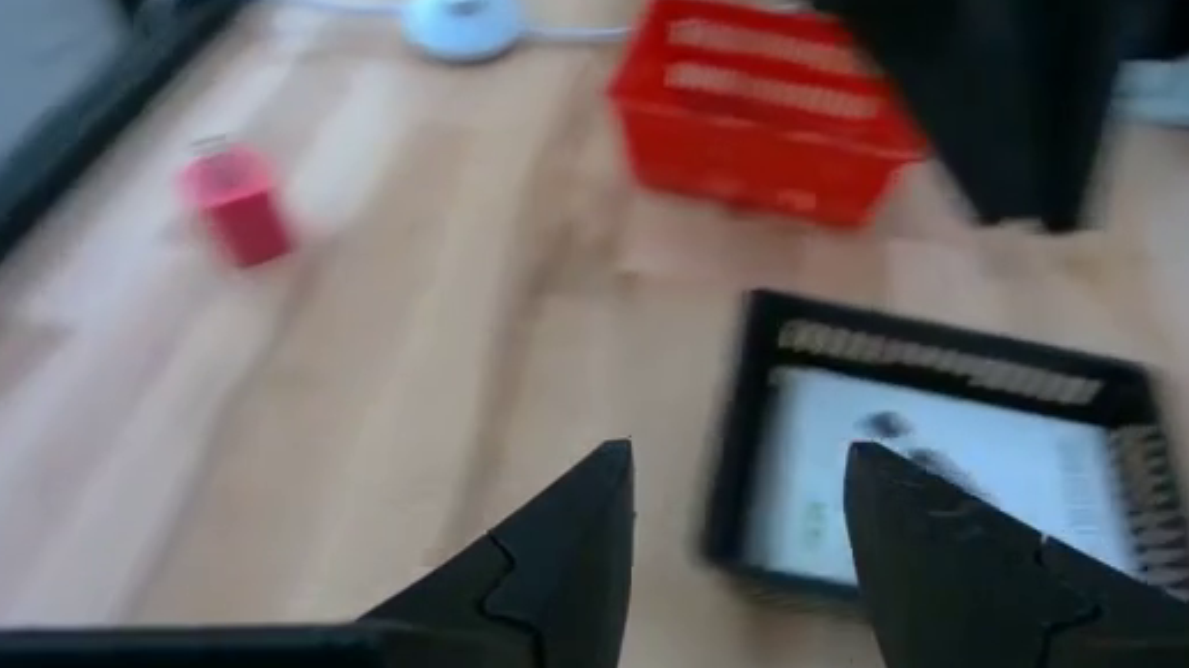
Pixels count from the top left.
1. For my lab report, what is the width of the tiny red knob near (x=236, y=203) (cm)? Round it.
around 3cm
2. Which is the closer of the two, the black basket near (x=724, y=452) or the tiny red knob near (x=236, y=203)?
the black basket
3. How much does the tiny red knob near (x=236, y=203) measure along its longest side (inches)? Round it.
around 2in
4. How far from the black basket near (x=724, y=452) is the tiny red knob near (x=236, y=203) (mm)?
around 238mm
